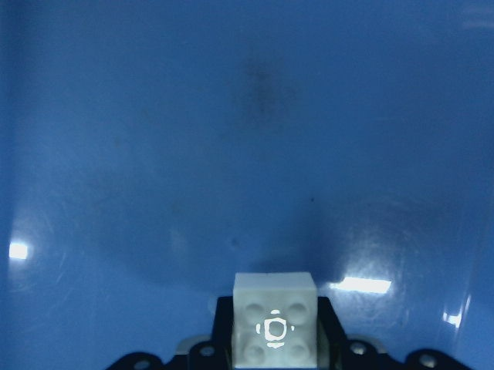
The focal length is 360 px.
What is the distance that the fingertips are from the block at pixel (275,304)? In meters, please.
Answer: around 0.026 metres
